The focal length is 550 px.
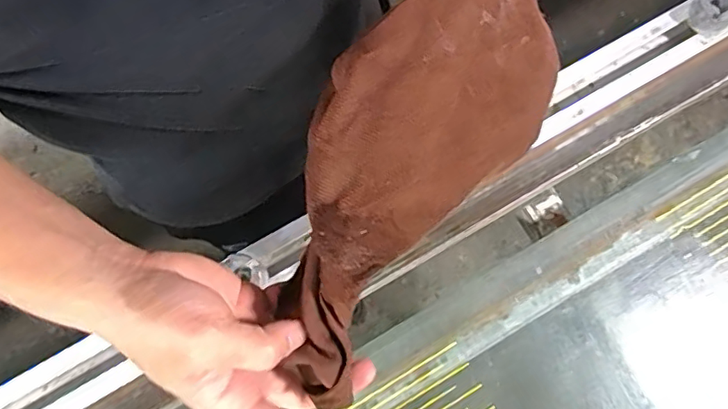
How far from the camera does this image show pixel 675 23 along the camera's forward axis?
0.520m

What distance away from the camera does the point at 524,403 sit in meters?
0.473

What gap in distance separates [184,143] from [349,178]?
0.172 m

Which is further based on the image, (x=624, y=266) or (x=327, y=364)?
(x=624, y=266)

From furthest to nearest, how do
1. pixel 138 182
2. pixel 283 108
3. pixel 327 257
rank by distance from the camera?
1. pixel 138 182
2. pixel 283 108
3. pixel 327 257

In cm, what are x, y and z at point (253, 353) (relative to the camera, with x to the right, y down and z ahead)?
(-5.8, 7.9, 30.3)

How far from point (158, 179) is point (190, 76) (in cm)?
14.9

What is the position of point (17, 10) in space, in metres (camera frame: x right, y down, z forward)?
(-0.141, -0.079, 0.230)

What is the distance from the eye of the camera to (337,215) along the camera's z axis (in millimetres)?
303

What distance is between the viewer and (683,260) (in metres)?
0.495

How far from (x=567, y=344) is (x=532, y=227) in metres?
0.122

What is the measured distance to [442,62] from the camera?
300mm

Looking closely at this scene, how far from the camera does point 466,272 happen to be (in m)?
1.316

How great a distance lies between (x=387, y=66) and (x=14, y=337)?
4.472 feet

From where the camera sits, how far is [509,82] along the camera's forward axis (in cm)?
31.5

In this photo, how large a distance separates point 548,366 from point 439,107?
28.8 cm

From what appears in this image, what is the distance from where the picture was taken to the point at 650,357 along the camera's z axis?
1.560 ft

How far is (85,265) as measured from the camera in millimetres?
319

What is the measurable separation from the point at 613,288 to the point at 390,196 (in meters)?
0.293

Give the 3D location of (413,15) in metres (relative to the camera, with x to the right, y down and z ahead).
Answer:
(0.029, -0.108, 0.312)

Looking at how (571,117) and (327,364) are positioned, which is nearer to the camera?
(327,364)

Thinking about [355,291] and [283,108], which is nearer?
[355,291]

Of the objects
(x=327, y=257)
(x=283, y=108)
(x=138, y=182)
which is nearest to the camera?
(x=327, y=257)
